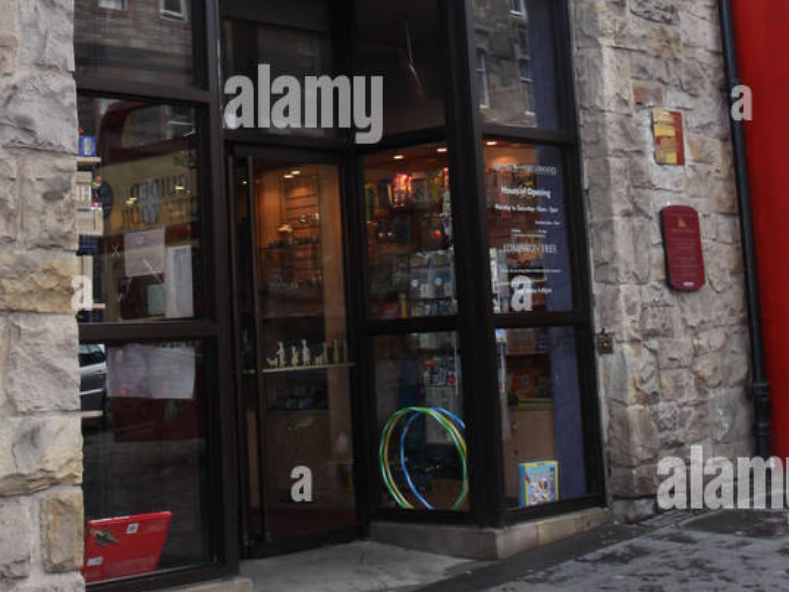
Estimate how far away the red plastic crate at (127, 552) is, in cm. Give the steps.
Opposite edges: (84, 546), (164, 546)
Physical span ≈ 31.4 cm
Span in the image = 164 − 84 = 80 px
Focal length ≈ 1360 px
Distance = focal length × physical span ÷ span in the image = 1360 × 31.4 ÷ 80 = 533.8 cm
